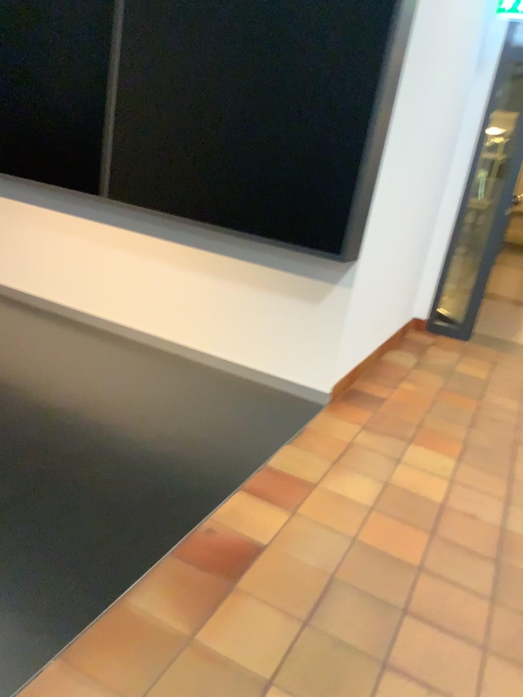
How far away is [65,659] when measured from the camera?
1.51 metres

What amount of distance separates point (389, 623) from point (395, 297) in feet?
9.72

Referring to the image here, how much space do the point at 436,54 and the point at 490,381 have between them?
228 centimetres

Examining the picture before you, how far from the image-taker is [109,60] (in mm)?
3186

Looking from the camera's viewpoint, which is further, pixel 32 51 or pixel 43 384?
pixel 32 51

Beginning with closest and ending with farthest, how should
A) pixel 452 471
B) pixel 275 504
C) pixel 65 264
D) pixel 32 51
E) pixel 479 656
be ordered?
pixel 479 656 → pixel 275 504 → pixel 452 471 → pixel 32 51 → pixel 65 264

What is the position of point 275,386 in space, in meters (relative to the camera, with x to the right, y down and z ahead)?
(0.09, 0.27, 3.43)

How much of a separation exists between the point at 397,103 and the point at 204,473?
6.86 ft

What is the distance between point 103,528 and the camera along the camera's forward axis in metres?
2.03

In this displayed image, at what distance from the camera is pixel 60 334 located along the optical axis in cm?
381

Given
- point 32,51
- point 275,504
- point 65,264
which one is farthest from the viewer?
point 65,264

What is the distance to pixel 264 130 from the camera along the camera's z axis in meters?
2.87

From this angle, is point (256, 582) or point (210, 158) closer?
point (256, 582)

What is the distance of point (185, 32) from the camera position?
296 cm

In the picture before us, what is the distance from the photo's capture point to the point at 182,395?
325 cm

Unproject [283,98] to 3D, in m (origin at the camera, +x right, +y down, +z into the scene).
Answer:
(0.11, -1.17, 2.80)

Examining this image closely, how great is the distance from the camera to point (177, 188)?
3.15 metres

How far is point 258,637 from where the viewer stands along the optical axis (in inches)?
66.2

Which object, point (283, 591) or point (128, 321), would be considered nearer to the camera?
point (283, 591)

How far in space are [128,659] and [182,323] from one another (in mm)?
2271

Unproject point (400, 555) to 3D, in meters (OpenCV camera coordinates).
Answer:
(0.52, 0.81, 2.17)

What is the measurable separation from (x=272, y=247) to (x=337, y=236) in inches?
14.3

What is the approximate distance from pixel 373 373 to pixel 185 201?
1867 mm
